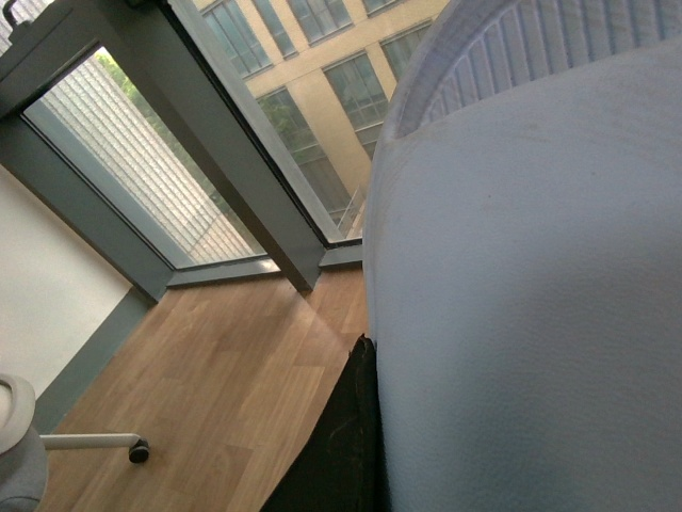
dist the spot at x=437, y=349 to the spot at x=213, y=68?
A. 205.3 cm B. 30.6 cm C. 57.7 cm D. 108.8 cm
D
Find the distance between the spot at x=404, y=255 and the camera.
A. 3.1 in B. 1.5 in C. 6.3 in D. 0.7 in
A
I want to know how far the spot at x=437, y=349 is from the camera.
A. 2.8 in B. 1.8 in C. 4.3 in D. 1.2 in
A
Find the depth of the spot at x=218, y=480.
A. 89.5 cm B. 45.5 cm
A
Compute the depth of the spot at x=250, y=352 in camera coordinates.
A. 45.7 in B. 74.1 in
A
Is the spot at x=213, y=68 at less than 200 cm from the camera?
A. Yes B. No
A
